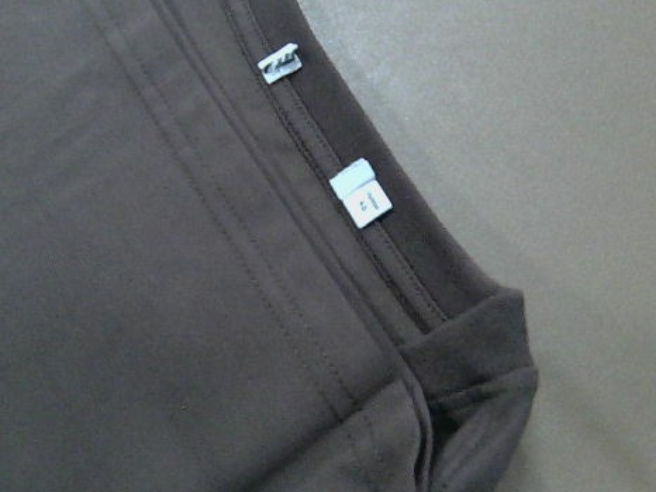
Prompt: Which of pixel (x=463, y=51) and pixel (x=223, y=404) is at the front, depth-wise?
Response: Pixel (x=223, y=404)

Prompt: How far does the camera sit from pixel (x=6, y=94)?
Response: 23 cm

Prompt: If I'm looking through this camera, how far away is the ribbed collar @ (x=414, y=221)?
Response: 20 cm

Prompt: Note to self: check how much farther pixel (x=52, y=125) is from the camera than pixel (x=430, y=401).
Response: 5 cm

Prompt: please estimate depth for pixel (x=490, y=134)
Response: 21 cm

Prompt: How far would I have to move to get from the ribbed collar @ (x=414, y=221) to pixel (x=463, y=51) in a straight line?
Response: 6 cm

